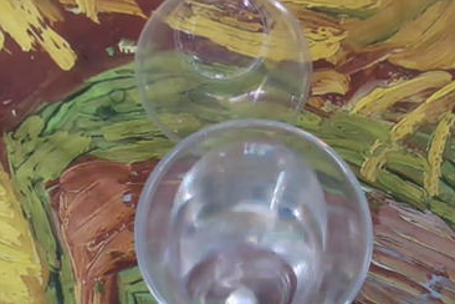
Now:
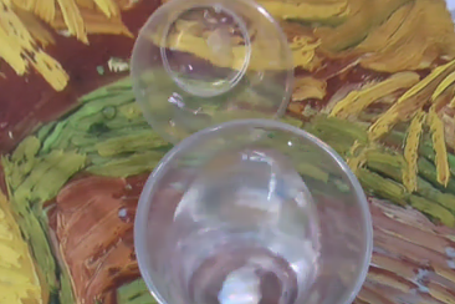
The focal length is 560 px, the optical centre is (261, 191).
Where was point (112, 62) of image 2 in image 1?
[123, 44]
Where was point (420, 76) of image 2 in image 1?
[453, 76]
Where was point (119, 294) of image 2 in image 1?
[120, 278]
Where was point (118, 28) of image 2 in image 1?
[131, 8]
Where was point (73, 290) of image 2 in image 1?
[74, 271]
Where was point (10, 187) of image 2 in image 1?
[12, 165]
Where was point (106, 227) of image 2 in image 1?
[110, 211]
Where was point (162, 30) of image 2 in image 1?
[177, 13]
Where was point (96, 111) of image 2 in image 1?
[104, 93]
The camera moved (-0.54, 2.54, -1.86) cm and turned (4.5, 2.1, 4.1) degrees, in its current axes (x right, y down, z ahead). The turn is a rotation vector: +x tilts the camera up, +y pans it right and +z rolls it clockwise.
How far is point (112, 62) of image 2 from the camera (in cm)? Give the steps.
In image 1: (123, 44)
Lens distortion: small
With the camera's turn undone = (123, 44) rotated by (-4.5, -2.1, -4.1) degrees = (95, 100)
Disparity in y = 100 - 62 = 38 px
Pixels from centre = 100 - 191 = -91 px
Depth = (focal length * move down - pixels from centre * move ahead) / disparity = (560 * 2.54 - (-91) * (-1.86)) / 38 = (1422.4 - 169.26) / 38 = 1253.14 / 38 = 33.0 cm
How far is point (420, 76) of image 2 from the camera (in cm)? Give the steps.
In image 1: (453, 76)
Lens distortion: small
With the camera's turn undone = (453, 76) rotated by (-4.5, -2.1, -4.1) degrees = (421, 110)
Disparity in y = 110 - 76 = 34 px
Pixels from centre = 110 - 191 = -81 px
Depth = (focal length * move down - pixels from centre * move ahead) / disparity = (560 * 2.54 - (-81) * (-1.86)) / 34 = (1422.4 - 150.66) / 34 = 1271.74 / 34 = 37.4 cm
